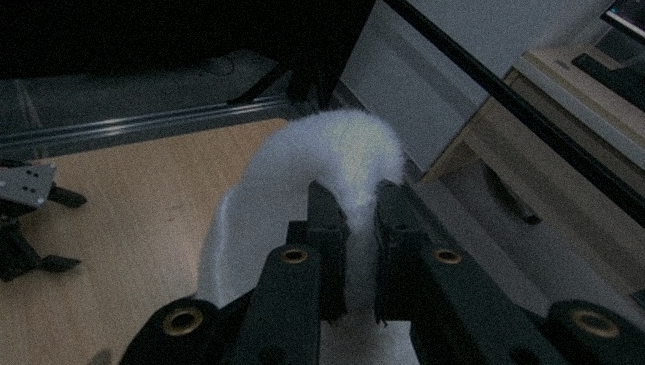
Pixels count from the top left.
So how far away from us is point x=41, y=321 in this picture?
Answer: Point x=41, y=321 sits about 37.9 centimetres away.
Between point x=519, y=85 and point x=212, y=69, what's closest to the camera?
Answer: Point x=519, y=85 is the nearer one.
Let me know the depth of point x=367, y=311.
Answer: 9.3 centimetres or so.
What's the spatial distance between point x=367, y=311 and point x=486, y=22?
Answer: Looks like 137.4 centimetres.
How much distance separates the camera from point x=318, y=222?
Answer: I'd say 8.4 centimetres.
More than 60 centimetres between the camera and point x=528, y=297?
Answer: Yes
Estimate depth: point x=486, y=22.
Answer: Point x=486, y=22 sits about 118.0 centimetres away.
